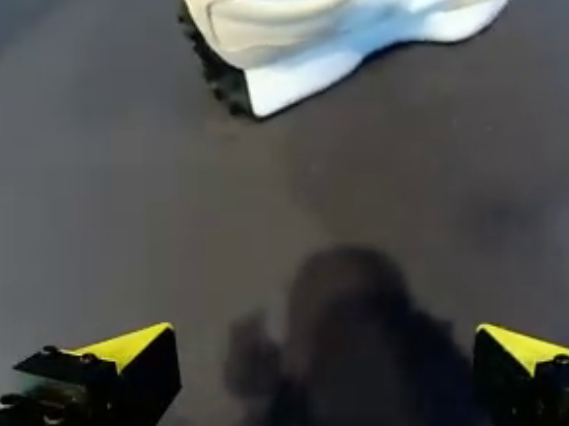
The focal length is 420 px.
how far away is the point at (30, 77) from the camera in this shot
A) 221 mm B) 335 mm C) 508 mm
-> B) 335 mm
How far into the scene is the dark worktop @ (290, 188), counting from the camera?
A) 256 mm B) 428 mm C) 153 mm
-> A) 256 mm
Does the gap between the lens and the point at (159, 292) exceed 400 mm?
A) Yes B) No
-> B) No
